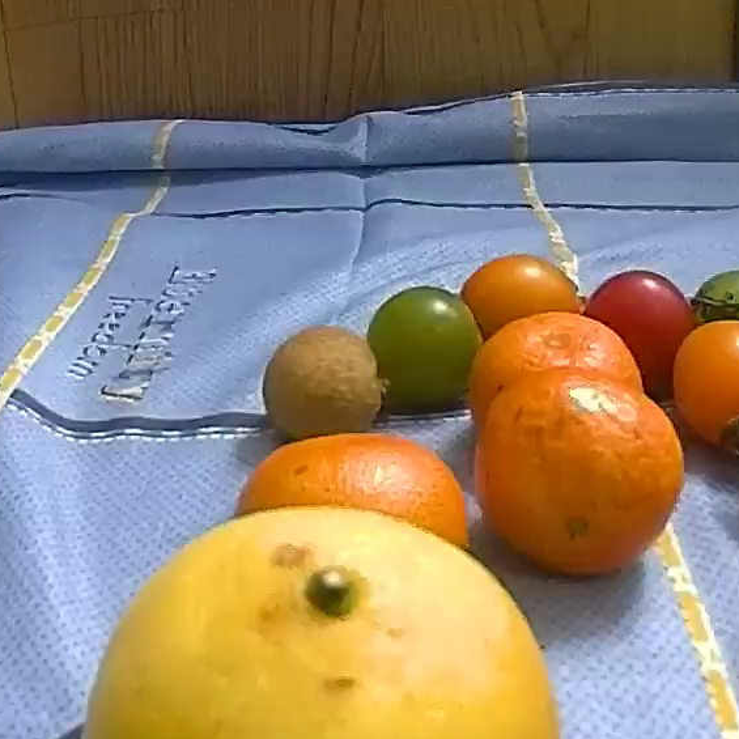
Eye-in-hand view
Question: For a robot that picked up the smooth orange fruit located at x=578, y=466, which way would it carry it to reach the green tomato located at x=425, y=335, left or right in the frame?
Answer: Left

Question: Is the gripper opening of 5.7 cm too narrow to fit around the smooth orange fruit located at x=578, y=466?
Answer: No

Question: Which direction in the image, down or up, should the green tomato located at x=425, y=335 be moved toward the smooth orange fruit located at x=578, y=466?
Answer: Down

